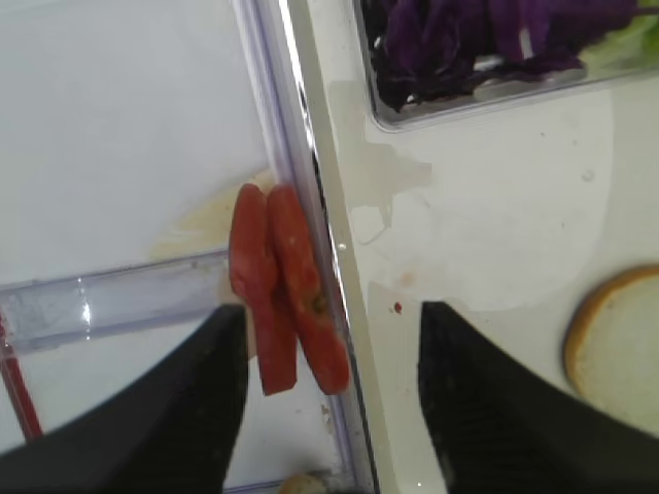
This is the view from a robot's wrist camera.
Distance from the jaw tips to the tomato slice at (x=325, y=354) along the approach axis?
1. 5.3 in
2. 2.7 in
2.

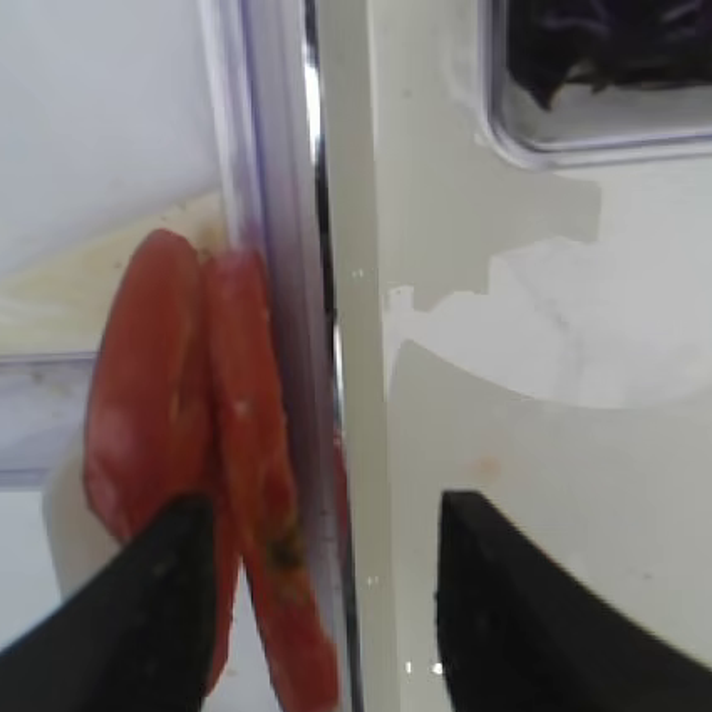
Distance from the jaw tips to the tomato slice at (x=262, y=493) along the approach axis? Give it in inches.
0.6 in

